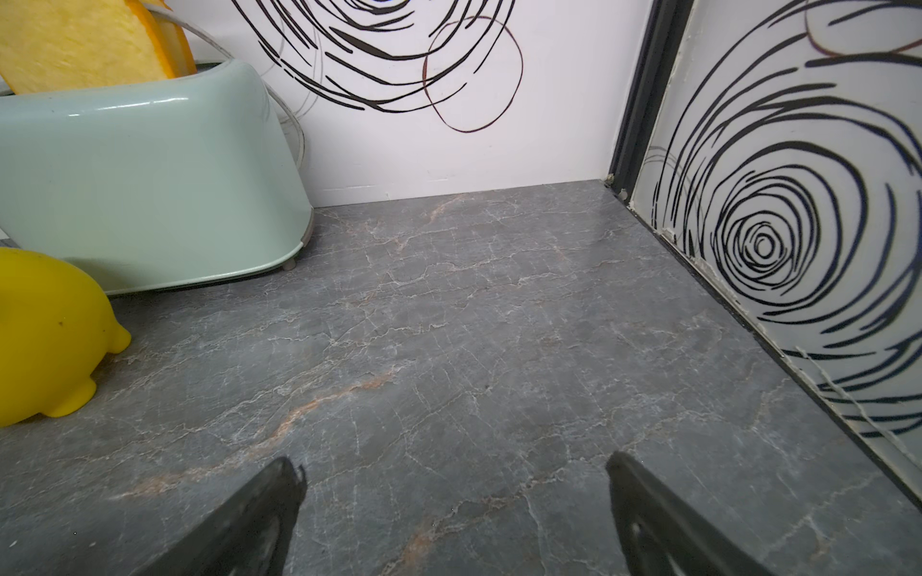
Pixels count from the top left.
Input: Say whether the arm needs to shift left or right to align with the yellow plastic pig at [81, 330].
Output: left
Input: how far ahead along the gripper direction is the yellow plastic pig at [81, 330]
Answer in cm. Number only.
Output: 12.9
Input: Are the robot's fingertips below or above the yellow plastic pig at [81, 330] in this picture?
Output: below
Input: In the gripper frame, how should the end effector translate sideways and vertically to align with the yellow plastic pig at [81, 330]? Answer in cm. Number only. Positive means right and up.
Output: -26.7, -4.2
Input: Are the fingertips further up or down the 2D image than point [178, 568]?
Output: up
